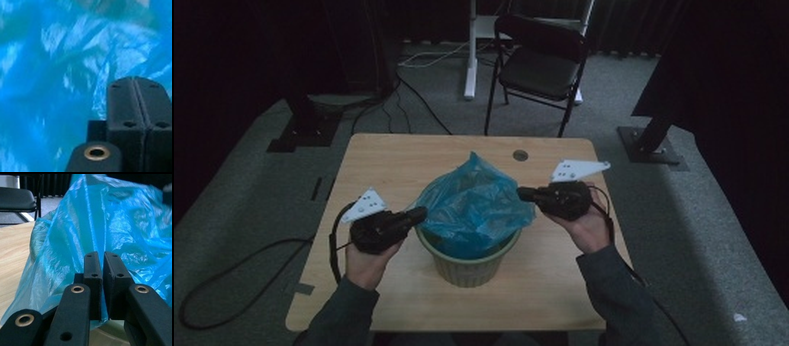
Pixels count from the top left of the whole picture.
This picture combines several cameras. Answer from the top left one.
1. Tell me the distance from the viewpoint to the surface at x=152, y=90.
around 9.8 cm
2. Compute the depth of the surface at x=155, y=159 in camera coordinates.
around 7.7 cm
3. What depth would a depth sensor at the camera report for the surface at x=132, y=135?
around 7.6 cm
4. What's the z-distance of the surface at x=86, y=159 from the camera?
around 7.0 cm
5. how far away is the surface at x=155, y=136 from the camera in this shot
around 7.5 cm
6. Less than 3.6 cm from the camera: is that where the surface at x=129, y=147 is? Write 1 for yes and 0 for no.
0
7. Tell me the distance from the viewpoint to the surface at x=123, y=112.
around 8.5 cm
